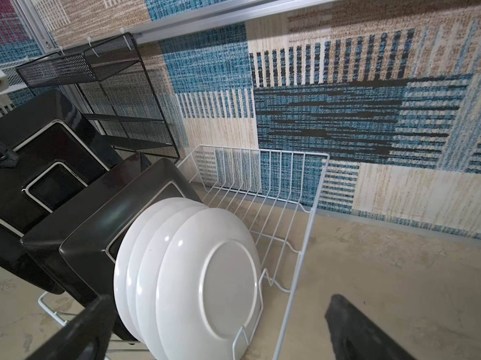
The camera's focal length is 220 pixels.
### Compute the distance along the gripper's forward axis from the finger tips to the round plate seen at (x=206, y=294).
The round plate seen at (x=206, y=294) is 0.113 metres ahead.

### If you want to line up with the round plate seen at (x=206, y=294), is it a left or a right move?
Left for the round plate seen at (x=206, y=294).

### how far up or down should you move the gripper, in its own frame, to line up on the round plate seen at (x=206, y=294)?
In gripper coordinates, the vertical correction needed to align with the round plate seen at (x=206, y=294) is 0.133 metres down.

